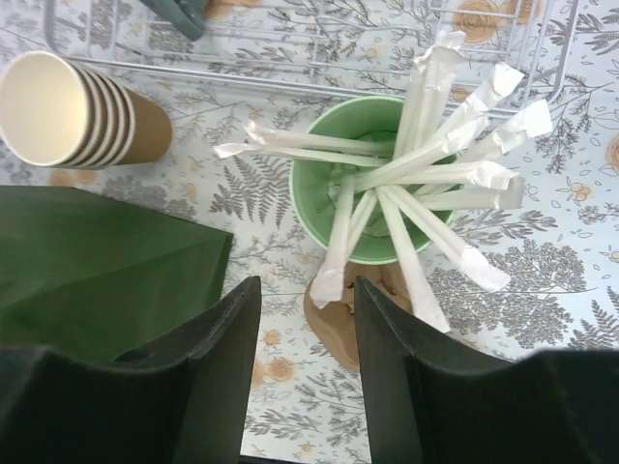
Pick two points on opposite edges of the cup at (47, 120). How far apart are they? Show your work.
Real size ≈ 8.6 cm
Edge pixels: (47, 52), (47, 165)
Apparent size = 165 - 52 = 113 px
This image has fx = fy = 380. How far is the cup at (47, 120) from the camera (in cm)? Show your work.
Distance = focal length × real size / apparent size = 380 × 8.6 / 113 = 28.9 cm
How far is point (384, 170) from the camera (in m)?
0.265
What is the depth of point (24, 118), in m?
0.301
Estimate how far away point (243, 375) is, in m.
0.109
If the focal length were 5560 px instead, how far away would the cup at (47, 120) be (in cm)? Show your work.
Distance = focal length × real size / apparent size = 5560 × 8.6 / 113 = 423.2 cm
